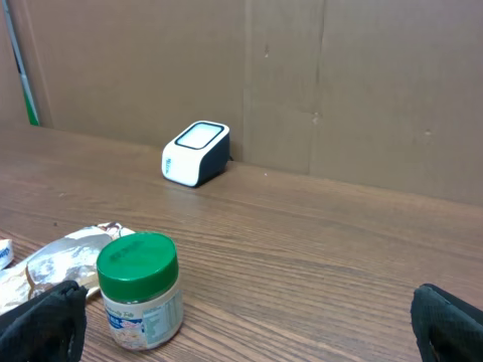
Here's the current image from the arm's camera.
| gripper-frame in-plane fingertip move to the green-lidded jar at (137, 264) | 9.9 centimeters left, 10.3 centimeters down |
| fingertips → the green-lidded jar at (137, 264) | 20.0 centimeters |
